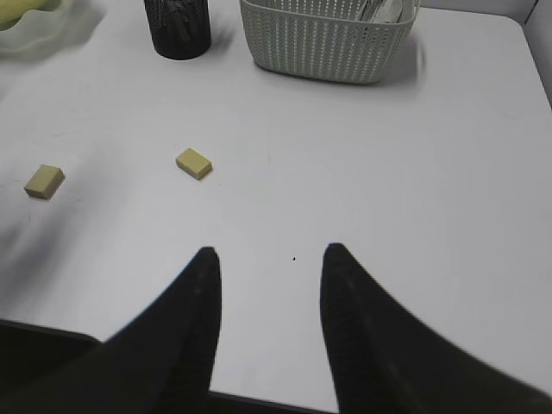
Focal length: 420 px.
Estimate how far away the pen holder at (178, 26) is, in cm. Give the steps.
Physical size ≈ 7.2 cm
Edge pixels: (150, 30), (210, 30)
Size in pixels = 210 - 150 = 60 px
Distance from the camera = focal length * physical size / size in pixels = 420 * 7.2 / 60 = 50.4 cm
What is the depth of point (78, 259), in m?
0.362
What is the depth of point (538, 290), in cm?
35.2
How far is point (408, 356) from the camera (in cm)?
6.9
